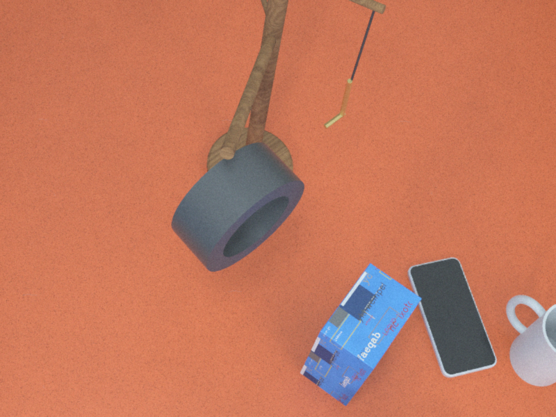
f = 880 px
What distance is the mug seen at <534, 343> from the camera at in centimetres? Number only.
98.2
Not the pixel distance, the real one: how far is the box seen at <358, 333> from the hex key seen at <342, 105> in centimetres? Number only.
23.2
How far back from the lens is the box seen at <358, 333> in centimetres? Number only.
88.0
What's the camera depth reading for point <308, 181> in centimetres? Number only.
112.6
